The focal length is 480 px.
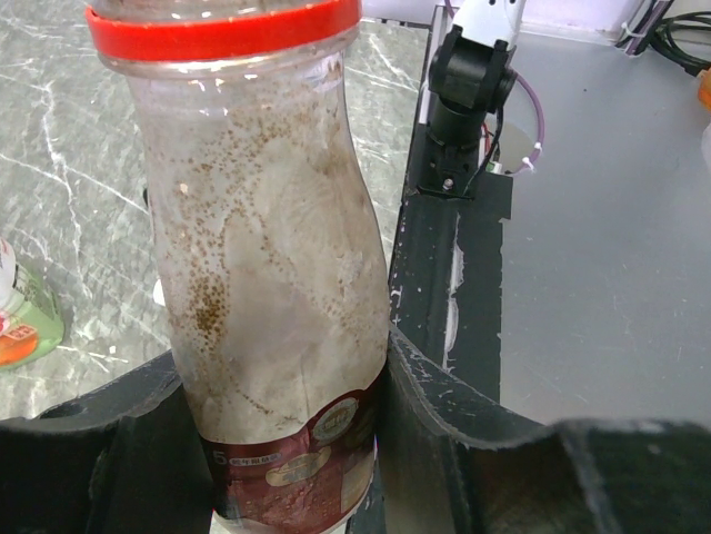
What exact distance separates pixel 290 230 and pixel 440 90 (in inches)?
19.21

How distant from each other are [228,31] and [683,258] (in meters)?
0.627

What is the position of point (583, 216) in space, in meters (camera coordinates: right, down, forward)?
(0.265, -0.059, 0.577)

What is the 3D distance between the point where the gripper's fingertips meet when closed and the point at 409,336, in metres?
0.349

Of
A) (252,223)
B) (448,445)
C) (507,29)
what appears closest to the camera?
(448,445)

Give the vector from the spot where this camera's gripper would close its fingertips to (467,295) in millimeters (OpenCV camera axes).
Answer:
(132, 11, 363)

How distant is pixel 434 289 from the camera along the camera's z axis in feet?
1.683

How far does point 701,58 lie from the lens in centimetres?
74.4

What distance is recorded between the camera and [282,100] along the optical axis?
7.0 cm

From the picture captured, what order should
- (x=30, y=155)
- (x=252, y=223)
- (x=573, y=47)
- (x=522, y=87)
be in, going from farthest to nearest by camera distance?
(x=573, y=47) → (x=522, y=87) → (x=30, y=155) → (x=252, y=223)

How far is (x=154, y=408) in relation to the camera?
74 mm

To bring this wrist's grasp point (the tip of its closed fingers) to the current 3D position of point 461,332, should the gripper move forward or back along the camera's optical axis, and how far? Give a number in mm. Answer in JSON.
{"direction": "forward", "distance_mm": 340}

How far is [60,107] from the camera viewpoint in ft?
2.027

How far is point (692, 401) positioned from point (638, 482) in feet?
1.793

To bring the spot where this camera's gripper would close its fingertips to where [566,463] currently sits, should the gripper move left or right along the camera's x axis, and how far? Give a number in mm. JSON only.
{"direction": "right", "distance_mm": 31}

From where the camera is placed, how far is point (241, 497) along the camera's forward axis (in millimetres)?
106

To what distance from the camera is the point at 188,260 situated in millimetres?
79

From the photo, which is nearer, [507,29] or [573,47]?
[507,29]

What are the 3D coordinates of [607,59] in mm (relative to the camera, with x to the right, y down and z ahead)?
(372, -308, 734)

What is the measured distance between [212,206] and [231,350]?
27 mm

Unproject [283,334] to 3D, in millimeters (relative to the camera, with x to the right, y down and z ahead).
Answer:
(-13, 12, 87)

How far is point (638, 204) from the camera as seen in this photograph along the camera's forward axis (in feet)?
1.942

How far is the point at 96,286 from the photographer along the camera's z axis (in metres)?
0.489

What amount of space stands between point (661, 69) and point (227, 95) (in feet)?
2.793

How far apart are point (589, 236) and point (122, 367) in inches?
20.49

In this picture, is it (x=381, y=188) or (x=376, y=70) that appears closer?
(x=381, y=188)

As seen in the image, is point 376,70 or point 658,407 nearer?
point 658,407
